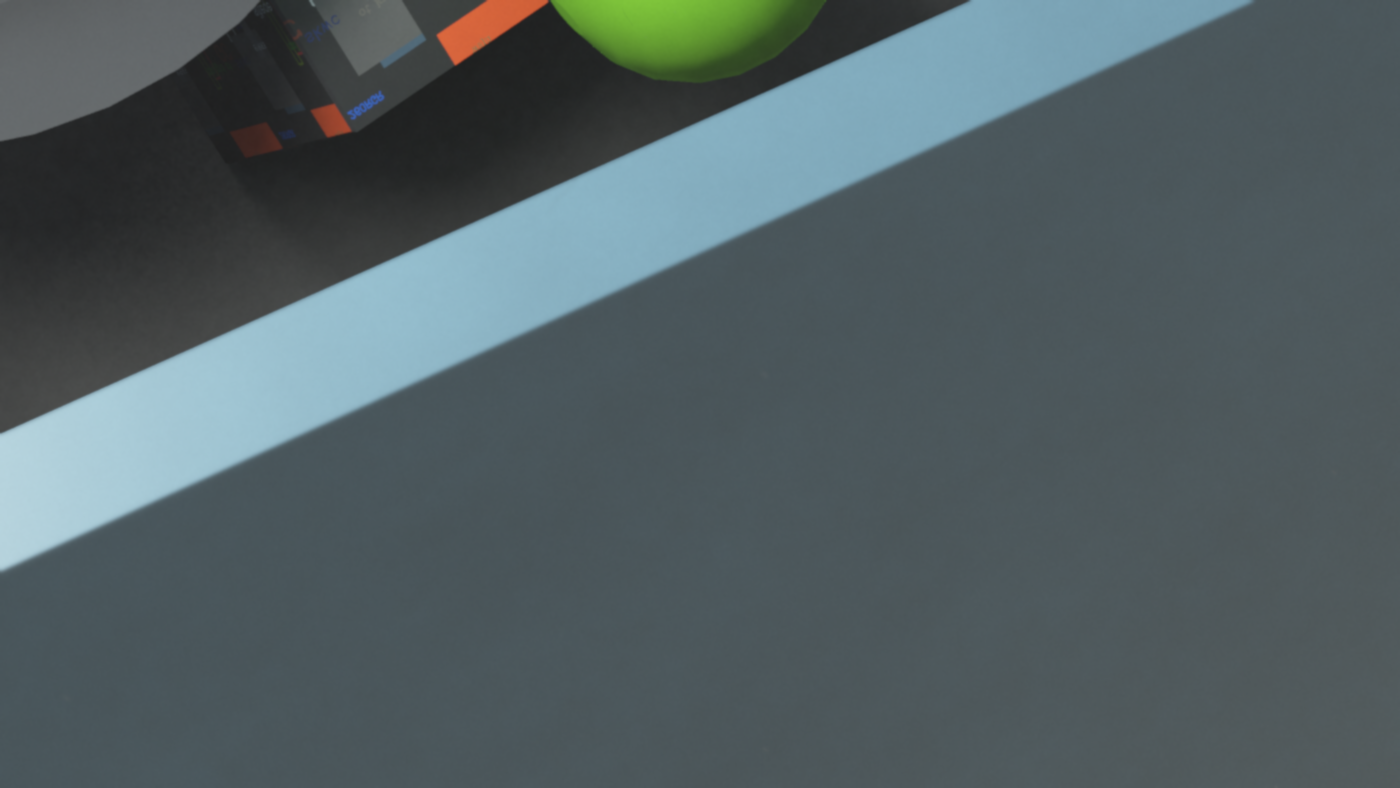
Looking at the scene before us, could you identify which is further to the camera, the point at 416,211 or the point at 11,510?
the point at 416,211

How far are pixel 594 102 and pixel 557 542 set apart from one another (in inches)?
20.93

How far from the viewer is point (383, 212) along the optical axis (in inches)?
47.68

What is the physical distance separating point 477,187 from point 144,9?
142mm

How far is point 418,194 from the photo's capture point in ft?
3.98

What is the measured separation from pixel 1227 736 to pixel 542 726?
0.609 feet

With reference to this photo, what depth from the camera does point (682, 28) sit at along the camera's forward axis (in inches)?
43.16

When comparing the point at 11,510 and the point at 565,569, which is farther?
the point at 565,569

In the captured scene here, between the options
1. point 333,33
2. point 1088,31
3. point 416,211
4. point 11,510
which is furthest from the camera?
point 416,211

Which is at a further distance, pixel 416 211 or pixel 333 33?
pixel 416 211

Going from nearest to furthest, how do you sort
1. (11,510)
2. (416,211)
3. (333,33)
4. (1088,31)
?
(11,510)
(1088,31)
(333,33)
(416,211)

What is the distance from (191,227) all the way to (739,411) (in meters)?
0.53

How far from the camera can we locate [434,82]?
1234mm

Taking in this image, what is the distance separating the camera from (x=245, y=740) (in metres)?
0.70

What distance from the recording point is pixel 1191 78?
27.43 inches

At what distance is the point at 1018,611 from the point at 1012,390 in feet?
0.23

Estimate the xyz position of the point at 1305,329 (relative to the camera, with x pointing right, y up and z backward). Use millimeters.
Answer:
(99, 11, -776)

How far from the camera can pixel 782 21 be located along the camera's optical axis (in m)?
1.10

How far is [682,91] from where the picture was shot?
123.1cm

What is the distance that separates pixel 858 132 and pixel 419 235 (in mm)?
539

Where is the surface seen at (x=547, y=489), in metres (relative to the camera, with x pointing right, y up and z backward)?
(-0.022, -0.014, -0.694)

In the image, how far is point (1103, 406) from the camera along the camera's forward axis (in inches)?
29.98

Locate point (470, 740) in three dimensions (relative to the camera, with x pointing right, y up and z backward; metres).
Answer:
(-0.036, -0.054, -0.740)
